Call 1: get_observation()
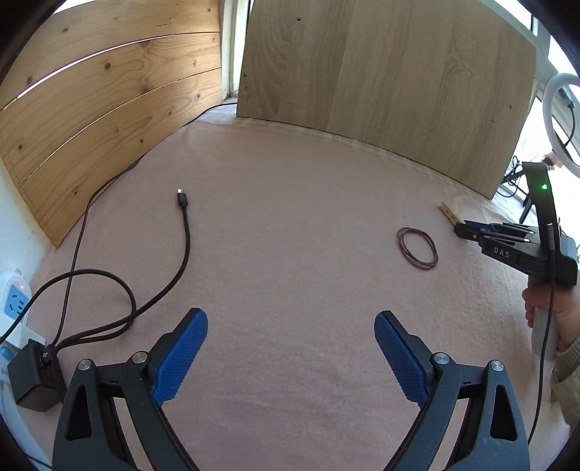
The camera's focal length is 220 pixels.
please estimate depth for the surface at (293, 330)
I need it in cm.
~14.8 cm.

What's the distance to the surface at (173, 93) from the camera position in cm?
~26.8 cm.

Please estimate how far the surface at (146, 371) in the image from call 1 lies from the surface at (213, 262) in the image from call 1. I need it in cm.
~11.9 cm.

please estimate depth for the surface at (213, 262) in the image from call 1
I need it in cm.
~17.3 cm.

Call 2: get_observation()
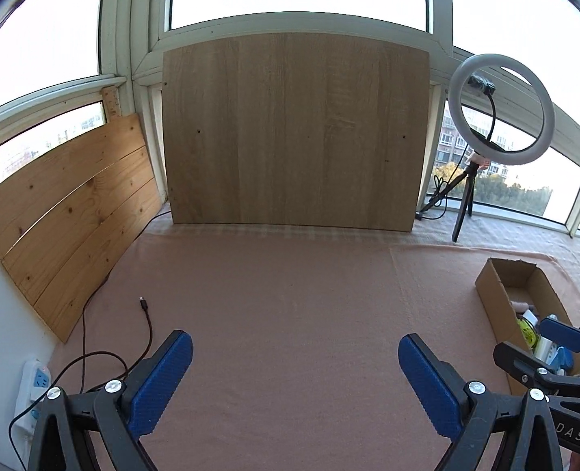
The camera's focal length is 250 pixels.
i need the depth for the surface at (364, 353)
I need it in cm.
~28.7 cm.

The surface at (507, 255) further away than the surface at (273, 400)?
Yes.

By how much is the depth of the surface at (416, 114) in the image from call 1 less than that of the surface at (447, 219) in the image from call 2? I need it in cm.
29.2 cm.

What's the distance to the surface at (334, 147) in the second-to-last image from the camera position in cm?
~31.6 cm.

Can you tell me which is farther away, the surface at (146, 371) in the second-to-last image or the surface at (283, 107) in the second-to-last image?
The surface at (283, 107) in the second-to-last image.

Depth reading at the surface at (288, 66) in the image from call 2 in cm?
~40.0 cm.

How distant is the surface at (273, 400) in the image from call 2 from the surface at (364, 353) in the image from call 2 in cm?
~13.0 cm.

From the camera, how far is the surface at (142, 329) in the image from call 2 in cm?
~31.0 cm.

